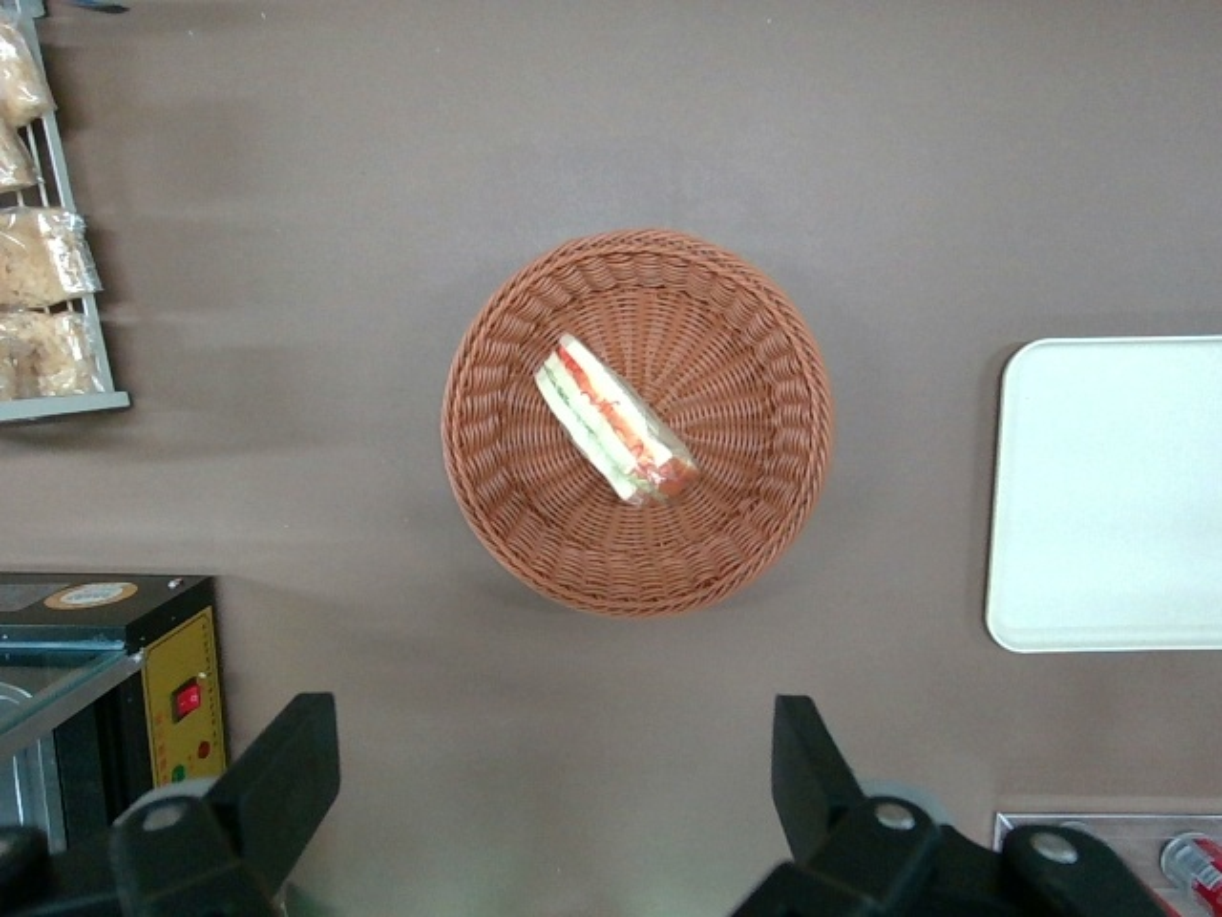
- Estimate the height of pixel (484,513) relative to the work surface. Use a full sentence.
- Measured up from the work surface, pixel (484,513) is at 46 millimetres.
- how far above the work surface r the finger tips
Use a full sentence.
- The tool tip's height over the work surface is 459 millimetres.
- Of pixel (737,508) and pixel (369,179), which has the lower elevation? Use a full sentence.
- Of pixel (737,508) and pixel (369,179), pixel (369,179) is lower.
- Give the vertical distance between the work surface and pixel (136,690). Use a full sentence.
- Relative to the work surface, the height of pixel (136,690) is 112 millimetres.
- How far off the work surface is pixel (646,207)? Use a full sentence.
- Pixel (646,207) is 0 millimetres above the work surface.
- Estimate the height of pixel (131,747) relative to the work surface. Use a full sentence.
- Measured up from the work surface, pixel (131,747) is at 121 millimetres.
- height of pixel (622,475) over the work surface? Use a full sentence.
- Measured up from the work surface, pixel (622,475) is at 94 millimetres.
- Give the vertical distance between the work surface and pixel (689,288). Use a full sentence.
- Pixel (689,288) is 24 millimetres above the work surface.
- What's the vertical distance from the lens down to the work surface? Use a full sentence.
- The camera is 612 millimetres above the work surface.
